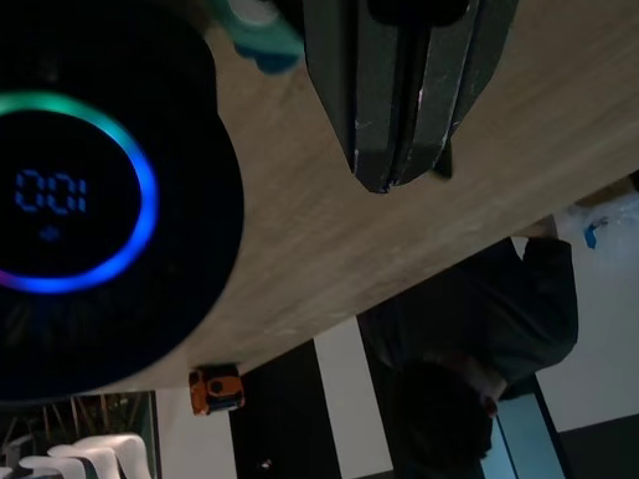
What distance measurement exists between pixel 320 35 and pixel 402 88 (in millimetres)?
14

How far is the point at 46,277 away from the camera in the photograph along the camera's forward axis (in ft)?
0.599

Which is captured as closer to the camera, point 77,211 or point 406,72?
point 406,72

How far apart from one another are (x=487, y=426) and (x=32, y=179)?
0.937 meters

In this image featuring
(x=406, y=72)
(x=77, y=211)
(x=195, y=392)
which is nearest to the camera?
(x=406, y=72)

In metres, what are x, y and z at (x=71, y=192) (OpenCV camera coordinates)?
(-0.092, -0.017, 0.189)

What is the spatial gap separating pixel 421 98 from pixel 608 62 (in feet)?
1.227

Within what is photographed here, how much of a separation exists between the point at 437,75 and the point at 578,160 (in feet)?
1.675

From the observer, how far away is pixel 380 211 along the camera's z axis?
0.524 metres

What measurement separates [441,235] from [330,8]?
0.575 metres

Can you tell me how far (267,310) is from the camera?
0.755 metres

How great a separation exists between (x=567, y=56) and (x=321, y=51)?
34.7 cm

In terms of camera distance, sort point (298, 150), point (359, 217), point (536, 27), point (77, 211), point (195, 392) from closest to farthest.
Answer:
point (77, 211), point (536, 27), point (298, 150), point (359, 217), point (195, 392)

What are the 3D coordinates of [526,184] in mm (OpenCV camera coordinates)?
(230, -61, 537)

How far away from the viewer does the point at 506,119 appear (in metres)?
0.413

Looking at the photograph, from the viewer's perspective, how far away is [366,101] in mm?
77

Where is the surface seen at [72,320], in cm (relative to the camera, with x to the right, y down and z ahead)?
(-9.0, 3.0, 18.5)

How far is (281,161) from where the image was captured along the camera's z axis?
0.405 metres

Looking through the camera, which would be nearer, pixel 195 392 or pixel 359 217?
pixel 359 217

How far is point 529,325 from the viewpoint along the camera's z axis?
987mm

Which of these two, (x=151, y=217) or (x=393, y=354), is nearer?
(x=151, y=217)

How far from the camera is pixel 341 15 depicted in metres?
0.065

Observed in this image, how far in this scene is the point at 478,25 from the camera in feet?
0.225
